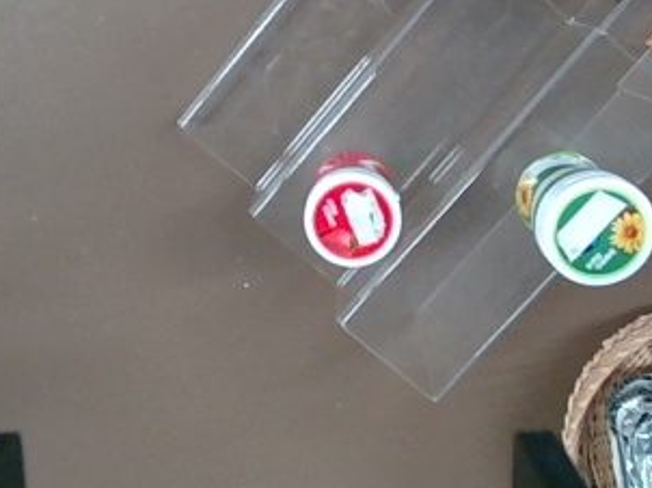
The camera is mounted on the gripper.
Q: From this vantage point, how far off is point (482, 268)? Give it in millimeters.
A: Around 616 millimeters.
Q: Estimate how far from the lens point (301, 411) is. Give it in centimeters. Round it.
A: Around 69 centimeters.
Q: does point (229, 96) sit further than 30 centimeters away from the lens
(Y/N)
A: Y.
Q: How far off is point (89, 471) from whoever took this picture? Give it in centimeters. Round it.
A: Around 71 centimeters.
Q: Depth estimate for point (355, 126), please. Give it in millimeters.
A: Around 620 millimeters.
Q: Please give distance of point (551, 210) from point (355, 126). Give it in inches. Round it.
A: Around 10 inches.
